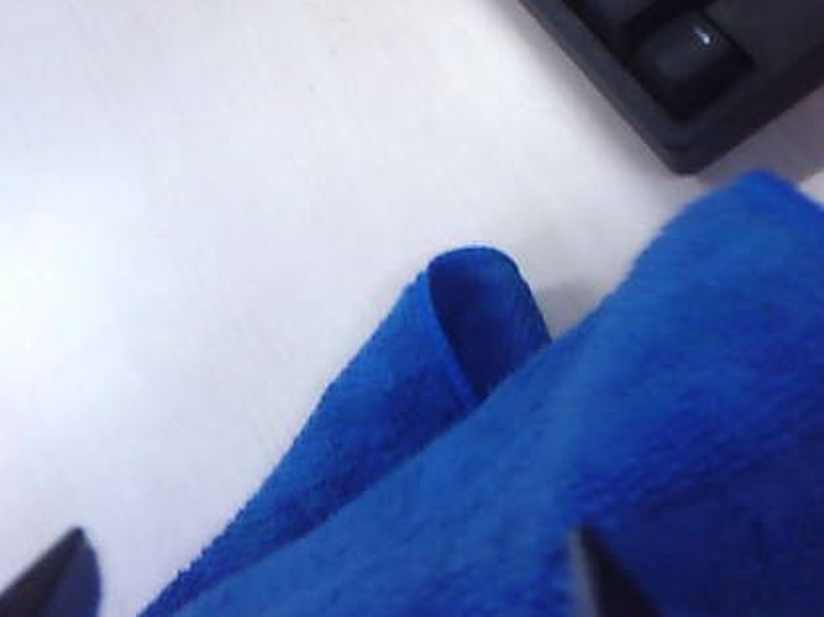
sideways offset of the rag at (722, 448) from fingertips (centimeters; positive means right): 5.0
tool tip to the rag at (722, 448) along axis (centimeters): 2.5
